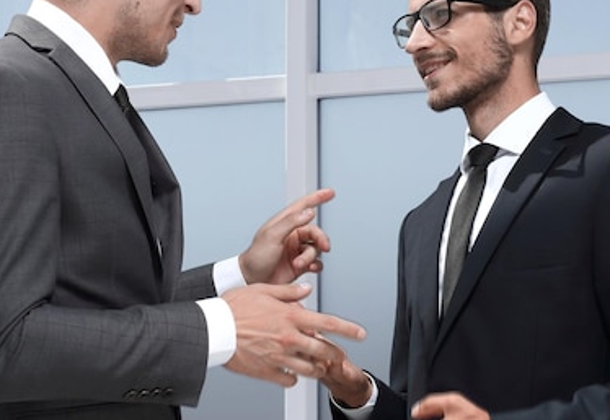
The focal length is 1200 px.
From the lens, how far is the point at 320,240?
1.99m

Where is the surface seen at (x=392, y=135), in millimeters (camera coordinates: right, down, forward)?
(270, -230, 3701)

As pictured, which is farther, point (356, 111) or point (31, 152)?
point (356, 111)

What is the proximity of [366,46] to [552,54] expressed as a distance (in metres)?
0.61

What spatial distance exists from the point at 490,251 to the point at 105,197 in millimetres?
675

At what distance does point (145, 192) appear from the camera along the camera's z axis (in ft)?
5.12

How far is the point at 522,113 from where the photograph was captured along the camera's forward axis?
211cm

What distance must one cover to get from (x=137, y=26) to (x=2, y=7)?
9.28ft

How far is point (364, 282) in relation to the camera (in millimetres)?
3705

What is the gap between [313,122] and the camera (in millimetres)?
3772

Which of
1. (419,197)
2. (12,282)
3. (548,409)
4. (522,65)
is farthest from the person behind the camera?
(419,197)

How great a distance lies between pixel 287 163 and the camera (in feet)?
12.3

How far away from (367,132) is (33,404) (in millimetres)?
2351

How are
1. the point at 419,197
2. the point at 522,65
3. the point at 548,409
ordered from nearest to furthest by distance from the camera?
the point at 548,409 → the point at 522,65 → the point at 419,197

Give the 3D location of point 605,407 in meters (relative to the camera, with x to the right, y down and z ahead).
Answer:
(0.42, 0.28, 1.68)

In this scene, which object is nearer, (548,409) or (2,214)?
(2,214)

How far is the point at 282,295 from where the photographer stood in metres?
1.56

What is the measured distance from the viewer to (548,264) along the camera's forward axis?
186 cm

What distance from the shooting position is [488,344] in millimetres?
1871

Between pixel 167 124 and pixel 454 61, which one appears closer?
pixel 454 61

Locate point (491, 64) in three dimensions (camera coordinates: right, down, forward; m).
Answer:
(0.34, -0.26, 2.16)

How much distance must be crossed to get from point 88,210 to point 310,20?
7.87 ft

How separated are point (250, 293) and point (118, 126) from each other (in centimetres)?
28
